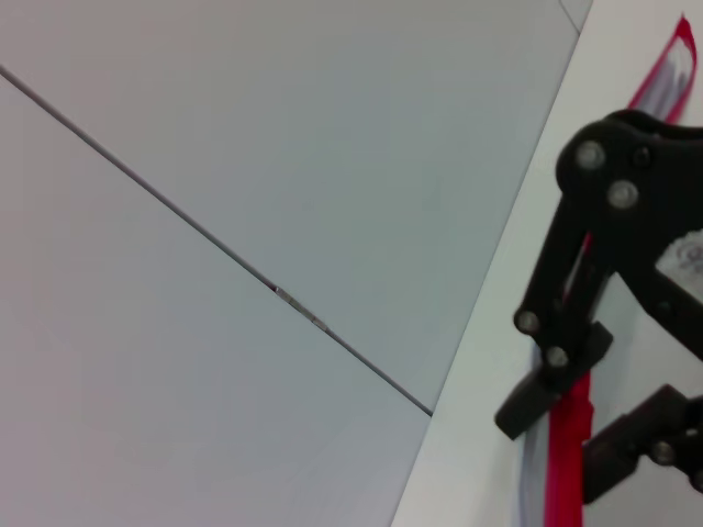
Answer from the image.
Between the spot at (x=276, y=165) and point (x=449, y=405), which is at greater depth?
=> point (x=449, y=405)
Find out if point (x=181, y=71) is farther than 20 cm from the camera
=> Yes
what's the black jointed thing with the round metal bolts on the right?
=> it's part of the robot's gripper, with its linked fingers.
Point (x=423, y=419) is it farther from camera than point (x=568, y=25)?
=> No
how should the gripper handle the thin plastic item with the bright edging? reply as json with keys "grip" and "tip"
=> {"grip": "gentle but secure", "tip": "hold it by the edge and move slowly so it doesn't crumple or tear"}
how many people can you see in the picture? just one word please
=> zero
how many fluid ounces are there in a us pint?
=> there are 16 us fluid ounces in a us pint.
